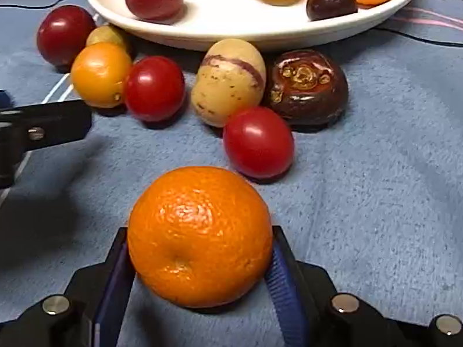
(1) If I put my fingers on the left side of the striped pale melon, from the camera's view, are they between the striped pale melon and the dark brown fruit at <307, 86>?
Solution: no
(2) Suppose a fan blew on the dark brown fruit at <307, 86> from the side that faces away from the centre of the picture. Which way would it get pushed, left or right?
Solution: left
(3) If the two objects were slid sideways until they lined up along the camera's line of sight, which would block the other from view, the mandarin at <202, 235> or the striped pale melon?
Solution: the mandarin
(4) Compared with the striped pale melon, does the mandarin at <202, 235> need the focus ring turned more toward minimum focus?
Solution: yes
